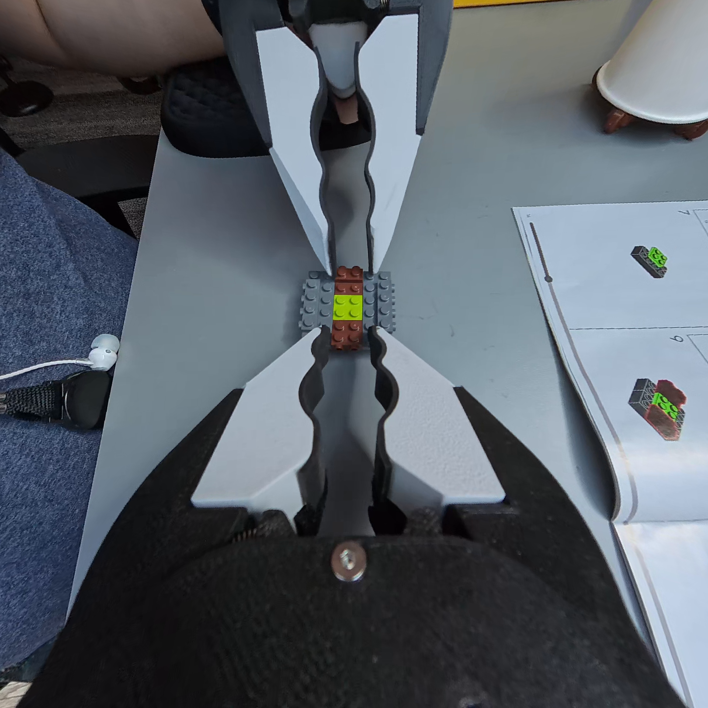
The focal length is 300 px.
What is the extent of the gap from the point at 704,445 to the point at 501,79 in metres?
0.317

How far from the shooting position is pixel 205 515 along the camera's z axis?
6.1 centimetres

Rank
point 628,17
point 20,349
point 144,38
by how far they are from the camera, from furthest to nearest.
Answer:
point 628,17 → point 144,38 → point 20,349

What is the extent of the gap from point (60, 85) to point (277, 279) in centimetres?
238.3

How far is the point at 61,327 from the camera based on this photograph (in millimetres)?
157

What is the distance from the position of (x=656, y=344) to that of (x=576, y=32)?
34.2cm

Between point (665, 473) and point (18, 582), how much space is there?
312 millimetres

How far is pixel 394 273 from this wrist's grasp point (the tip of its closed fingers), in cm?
6.0

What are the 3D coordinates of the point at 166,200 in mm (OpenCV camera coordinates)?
(-136, -111, 216)

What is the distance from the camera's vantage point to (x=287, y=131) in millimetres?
134

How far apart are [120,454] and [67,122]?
2.108 m

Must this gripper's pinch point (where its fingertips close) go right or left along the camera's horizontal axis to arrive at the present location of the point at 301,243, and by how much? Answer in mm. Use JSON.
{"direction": "left", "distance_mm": 34}

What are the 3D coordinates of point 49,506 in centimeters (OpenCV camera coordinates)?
(-15.2, 7.6, 14.8)

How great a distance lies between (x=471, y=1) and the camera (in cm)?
30.9

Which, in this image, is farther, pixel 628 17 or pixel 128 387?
pixel 628 17

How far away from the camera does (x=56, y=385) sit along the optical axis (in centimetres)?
13.9

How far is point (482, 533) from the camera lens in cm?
5.7

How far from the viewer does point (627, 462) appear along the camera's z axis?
134 mm

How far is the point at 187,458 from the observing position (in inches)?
2.85

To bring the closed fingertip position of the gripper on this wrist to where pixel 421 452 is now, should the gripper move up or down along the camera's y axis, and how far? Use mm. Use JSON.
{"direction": "down", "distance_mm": 38}

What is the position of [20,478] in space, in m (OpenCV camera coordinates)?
(-0.156, 0.058, 0.139)

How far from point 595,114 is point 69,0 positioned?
412 mm

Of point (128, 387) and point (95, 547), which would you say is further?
point (128, 387)

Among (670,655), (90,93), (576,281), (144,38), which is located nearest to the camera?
(670,655)

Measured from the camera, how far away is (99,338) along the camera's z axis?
164mm

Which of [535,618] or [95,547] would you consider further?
[95,547]

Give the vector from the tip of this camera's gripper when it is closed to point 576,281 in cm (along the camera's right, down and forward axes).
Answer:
(14.0, -3.2, 3.1)
